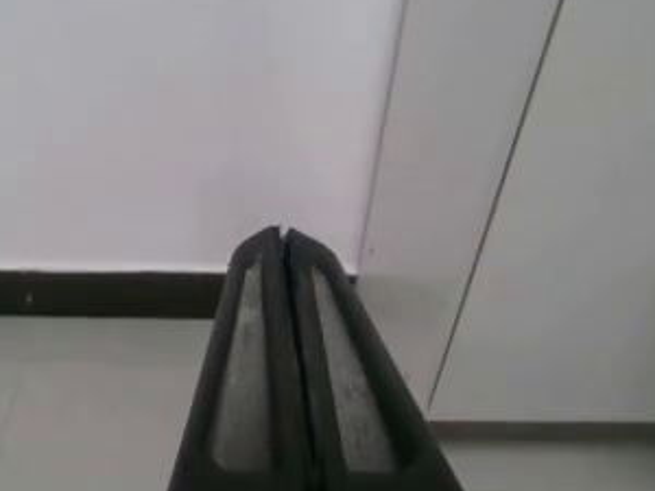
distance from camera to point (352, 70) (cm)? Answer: 77.0
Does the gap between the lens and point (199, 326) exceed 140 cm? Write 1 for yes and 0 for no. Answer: 0
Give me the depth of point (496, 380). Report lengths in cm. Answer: 66.8
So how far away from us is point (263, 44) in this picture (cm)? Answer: 73.7
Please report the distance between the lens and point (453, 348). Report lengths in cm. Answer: 63.0
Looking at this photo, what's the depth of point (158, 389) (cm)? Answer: 83.3
